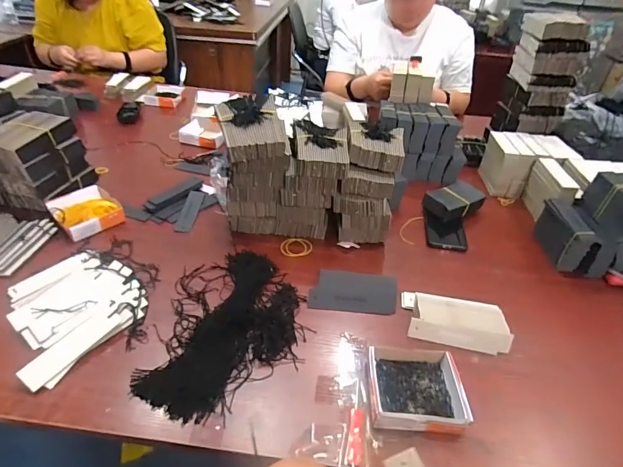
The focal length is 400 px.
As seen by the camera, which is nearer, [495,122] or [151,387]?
[151,387]

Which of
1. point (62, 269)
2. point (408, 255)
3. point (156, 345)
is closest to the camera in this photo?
point (156, 345)

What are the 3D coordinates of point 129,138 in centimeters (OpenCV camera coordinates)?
(-49.9, -26.0, 109.1)

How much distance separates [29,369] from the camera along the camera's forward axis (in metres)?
0.49

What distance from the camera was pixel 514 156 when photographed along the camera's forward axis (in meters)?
0.89

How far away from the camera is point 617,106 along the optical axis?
1017mm

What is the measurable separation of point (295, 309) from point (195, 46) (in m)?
1.81

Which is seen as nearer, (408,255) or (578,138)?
(408,255)

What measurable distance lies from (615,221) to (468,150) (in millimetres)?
439

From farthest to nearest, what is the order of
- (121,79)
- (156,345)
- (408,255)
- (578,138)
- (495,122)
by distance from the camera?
1. (121,79)
2. (495,122)
3. (578,138)
4. (408,255)
5. (156,345)

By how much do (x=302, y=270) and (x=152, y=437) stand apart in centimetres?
33.5

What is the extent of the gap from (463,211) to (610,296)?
0.953 ft

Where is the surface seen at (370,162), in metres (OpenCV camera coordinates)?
(0.101, -0.121, 0.680)

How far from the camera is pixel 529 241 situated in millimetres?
801

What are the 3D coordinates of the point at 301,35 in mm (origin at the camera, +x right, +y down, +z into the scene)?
(-62, -1185, 2373)

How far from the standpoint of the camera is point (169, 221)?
2.590ft

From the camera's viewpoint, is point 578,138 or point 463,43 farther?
point 463,43

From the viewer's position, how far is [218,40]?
6.569 feet

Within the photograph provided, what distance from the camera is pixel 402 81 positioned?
98.7 cm

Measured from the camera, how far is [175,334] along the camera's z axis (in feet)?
1.85

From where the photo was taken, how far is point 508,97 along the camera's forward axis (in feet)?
3.41

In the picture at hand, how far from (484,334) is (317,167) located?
1.183 feet

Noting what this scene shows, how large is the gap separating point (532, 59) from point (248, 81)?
5.307ft
